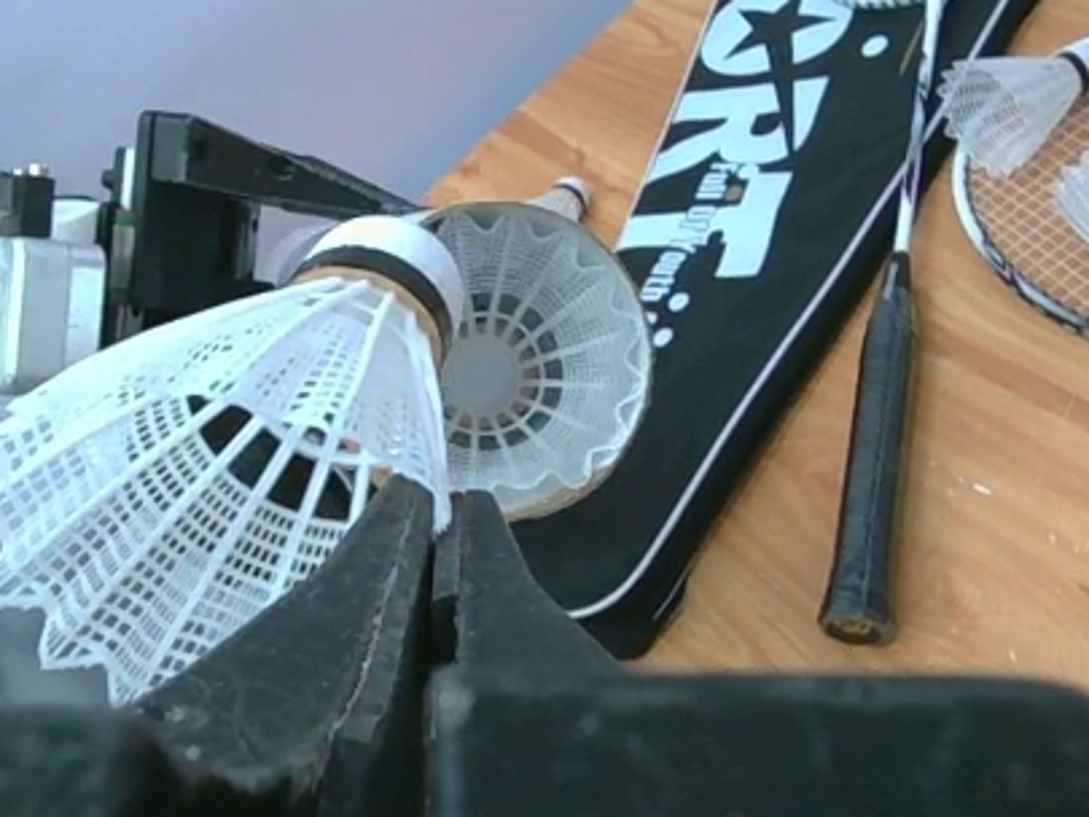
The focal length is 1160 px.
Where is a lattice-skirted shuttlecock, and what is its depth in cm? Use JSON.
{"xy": [549, 353], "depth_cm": 24.2}
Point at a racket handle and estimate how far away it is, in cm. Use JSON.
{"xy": [856, 597], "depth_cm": 47.8}
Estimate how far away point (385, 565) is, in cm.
10.7
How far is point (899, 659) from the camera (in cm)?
47.8
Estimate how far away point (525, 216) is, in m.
0.23
